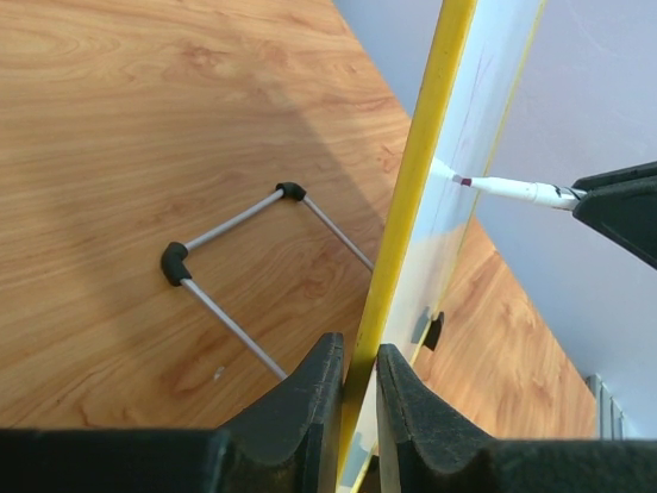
the board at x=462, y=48 left/right of gripper - right
